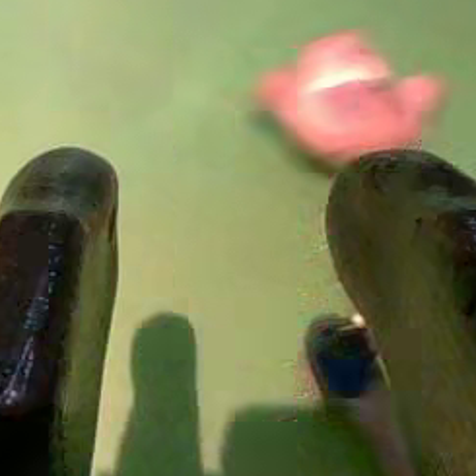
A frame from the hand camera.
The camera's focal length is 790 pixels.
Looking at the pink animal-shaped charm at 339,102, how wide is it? 1.6 inches.
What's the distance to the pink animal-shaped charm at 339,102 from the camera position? 7.8 inches.
